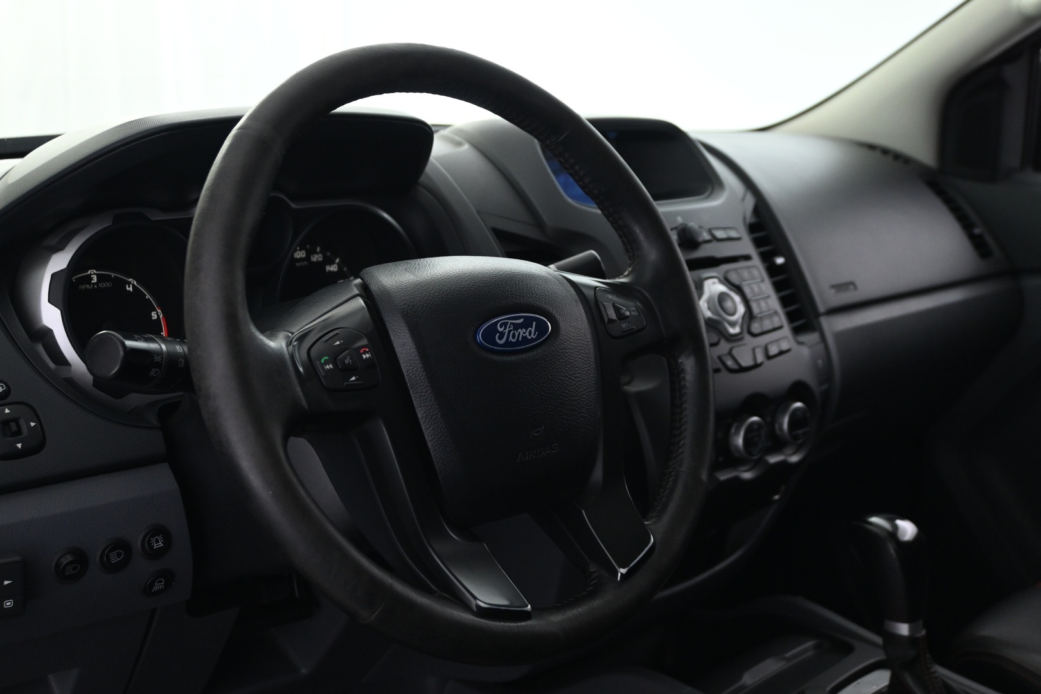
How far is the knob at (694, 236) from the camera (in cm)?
105.8
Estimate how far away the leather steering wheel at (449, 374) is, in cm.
73.3
